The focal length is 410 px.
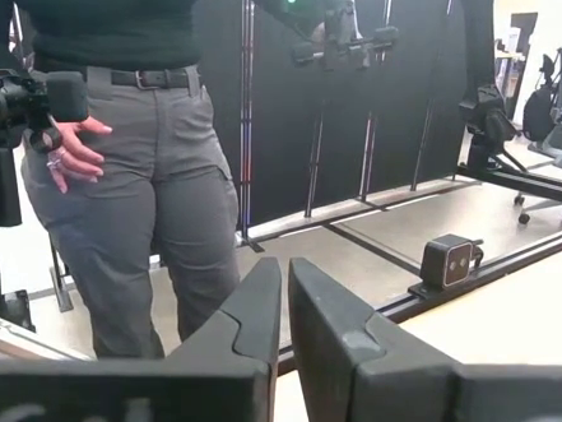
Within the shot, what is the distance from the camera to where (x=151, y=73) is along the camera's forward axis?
0.627m

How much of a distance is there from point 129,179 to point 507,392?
0.678 m

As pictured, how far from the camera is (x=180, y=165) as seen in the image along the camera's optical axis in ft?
2.290

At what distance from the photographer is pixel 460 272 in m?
0.481

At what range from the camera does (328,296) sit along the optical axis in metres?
0.082

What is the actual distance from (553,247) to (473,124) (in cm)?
39.8

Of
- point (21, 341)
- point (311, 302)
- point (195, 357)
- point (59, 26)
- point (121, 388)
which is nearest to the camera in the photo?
point (121, 388)

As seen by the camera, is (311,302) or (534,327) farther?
(534,327)

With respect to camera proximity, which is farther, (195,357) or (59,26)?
(59,26)

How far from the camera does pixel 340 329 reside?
0.228 ft

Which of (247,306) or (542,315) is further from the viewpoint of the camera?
(542,315)

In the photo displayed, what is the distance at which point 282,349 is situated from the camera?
1.130ft

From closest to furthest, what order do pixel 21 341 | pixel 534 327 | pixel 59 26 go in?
pixel 21 341 → pixel 534 327 → pixel 59 26

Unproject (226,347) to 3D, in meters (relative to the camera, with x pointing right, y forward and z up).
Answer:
(-0.008, 0.061, -0.020)

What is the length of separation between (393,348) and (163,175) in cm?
67.3

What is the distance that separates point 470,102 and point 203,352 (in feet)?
3.151

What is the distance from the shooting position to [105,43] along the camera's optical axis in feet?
1.900

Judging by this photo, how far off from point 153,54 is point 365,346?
644mm

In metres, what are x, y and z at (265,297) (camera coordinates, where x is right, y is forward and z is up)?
(-0.003, 0.080, -0.017)

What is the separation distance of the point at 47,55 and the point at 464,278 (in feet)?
2.064

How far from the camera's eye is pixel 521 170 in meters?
0.923

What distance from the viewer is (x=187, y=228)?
755mm

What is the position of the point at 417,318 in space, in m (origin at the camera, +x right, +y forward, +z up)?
(0.133, 0.420, -0.106)
